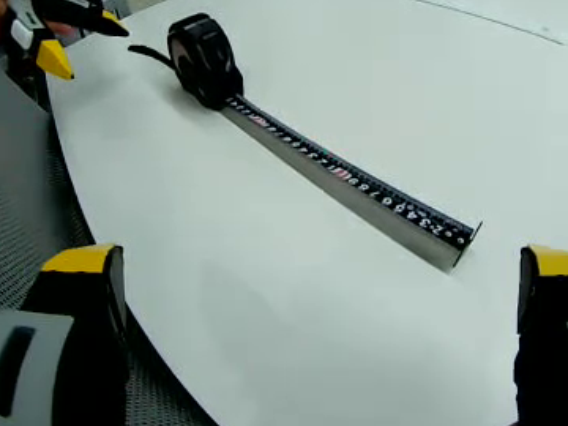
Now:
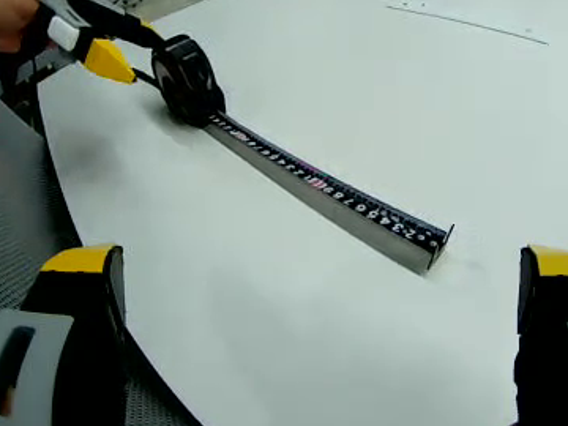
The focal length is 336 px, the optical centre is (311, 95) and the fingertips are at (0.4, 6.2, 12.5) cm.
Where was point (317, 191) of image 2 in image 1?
[342, 182]
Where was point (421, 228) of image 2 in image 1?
[448, 224]
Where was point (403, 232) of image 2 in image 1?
[430, 228]
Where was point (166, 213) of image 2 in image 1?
[180, 197]
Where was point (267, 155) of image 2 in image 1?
[288, 142]
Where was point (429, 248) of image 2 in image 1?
[457, 245]
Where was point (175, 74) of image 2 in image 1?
[193, 54]
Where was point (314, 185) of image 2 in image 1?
[338, 175]
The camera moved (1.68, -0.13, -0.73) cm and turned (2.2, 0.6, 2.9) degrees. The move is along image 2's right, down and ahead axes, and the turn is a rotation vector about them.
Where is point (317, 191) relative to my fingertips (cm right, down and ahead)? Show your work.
Match in image 1: (342, 182)
Lens distortion: small
Corrected for the turn = (342, 182) rotated by (-2.2, -0.6, -2.9) degrees = (343, 194)
Parallax in x = 343 - 317 = 26 px
Pixels from centre = 343 - 311 = 32 px
Depth = (focal length * move right - pixels from centre * move ahead) / parallax = (336 * 1.68 - 32 * (-0.73)) / 26 = (564.48 - (-23.36)) / 26 = 587.84 / 26 = 22.6 cm
Right of the camera: about 0.4 cm
Down from the camera: about 6.7 cm
From the fingertips = (right, down, depth) - fingertips = (0.4, 6.7, 22.6) - (0.4, 6.2, 12.5) = (0.0, 0.5, 10.1) cm
If I closed now, would that point be between the fingertips? no
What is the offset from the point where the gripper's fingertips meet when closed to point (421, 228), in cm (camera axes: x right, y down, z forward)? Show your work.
Match in image 1: (448, 224)
Lens distortion: too large to triangulate
Depth: about 18.8 cm
Right of the camera: about 6.8 cm
Down from the camera: about 8.2 cm
From the fingertips = (right, down, depth) - fingertips = (6.8, 8.2, 18.8) - (0.4, 6.2, 12.5) = (6.4, 2.0, 6.3) cm
If I closed now, would that point be between the fingertips? no
